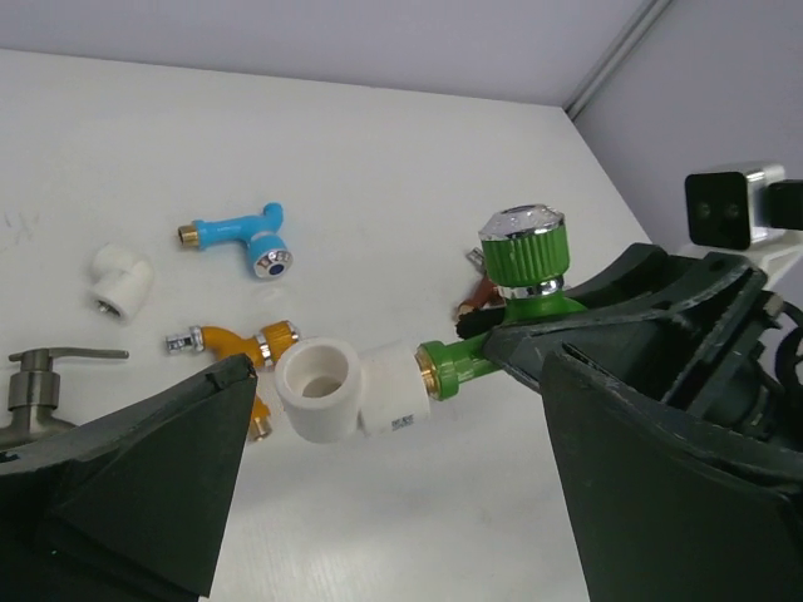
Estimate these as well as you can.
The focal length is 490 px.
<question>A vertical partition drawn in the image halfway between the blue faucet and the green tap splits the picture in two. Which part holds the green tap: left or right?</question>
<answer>right</answer>
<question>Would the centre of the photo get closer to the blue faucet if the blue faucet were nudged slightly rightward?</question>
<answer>yes</answer>
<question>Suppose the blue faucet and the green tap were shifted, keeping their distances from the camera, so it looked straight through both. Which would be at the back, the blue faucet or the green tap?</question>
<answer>the blue faucet</answer>
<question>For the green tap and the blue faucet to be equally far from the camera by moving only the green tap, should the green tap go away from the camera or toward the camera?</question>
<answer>away from the camera</answer>
